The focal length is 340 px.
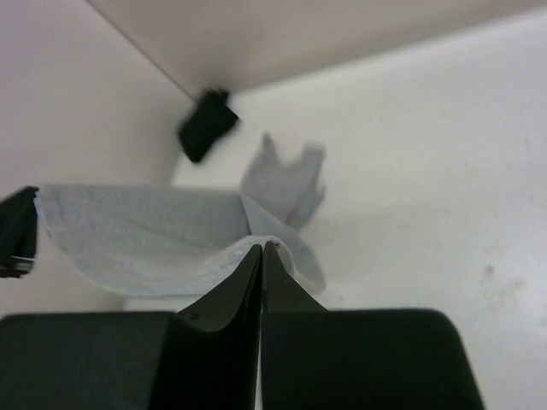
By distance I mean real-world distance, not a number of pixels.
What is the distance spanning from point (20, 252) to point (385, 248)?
18.72 inches

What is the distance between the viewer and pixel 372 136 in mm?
618

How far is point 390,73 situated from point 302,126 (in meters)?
0.202

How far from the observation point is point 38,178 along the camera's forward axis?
2.328ft

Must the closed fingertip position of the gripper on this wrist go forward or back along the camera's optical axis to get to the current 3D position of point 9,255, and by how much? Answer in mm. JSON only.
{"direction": "forward", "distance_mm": 202}

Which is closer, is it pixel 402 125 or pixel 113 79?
pixel 402 125

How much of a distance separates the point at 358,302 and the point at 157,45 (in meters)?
0.784

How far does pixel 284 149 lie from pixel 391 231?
0.310 metres

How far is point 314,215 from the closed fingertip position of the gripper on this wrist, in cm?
47.1

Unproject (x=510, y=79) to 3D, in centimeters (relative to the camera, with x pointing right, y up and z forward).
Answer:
(36.9, 20.2, 51.9)

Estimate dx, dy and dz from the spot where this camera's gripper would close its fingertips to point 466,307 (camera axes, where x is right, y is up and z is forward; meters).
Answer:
(0.248, -0.108, 0.274)

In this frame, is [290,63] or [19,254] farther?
[290,63]

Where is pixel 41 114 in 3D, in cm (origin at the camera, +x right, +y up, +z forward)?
(-50.2, 20.0, 71.4)

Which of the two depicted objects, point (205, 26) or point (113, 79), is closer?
point (205, 26)

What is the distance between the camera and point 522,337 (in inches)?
15.01

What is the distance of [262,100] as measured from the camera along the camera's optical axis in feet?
2.802

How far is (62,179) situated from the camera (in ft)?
2.457

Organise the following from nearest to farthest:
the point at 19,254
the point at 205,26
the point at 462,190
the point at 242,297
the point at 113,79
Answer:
the point at 242,297 → the point at 19,254 → the point at 462,190 → the point at 205,26 → the point at 113,79

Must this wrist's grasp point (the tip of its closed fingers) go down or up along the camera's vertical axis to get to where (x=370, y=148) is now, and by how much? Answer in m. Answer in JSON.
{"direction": "up", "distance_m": 0.128}

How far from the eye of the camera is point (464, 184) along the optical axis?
0.490 metres

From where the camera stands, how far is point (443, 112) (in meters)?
0.560

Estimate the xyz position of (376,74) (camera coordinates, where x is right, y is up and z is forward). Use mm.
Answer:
(206, 271, 679)

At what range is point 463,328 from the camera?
1.363ft

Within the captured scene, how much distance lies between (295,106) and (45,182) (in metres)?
0.574

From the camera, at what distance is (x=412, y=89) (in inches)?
24.16

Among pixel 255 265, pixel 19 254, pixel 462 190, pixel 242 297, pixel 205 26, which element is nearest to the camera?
pixel 242 297

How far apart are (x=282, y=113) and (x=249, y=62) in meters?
0.162
